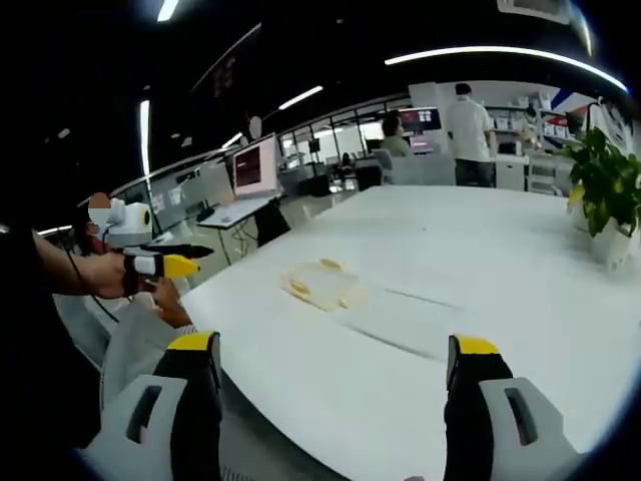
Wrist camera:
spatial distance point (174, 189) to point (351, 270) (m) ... 6.0
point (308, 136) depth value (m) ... 5.6
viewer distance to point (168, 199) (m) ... 4.4
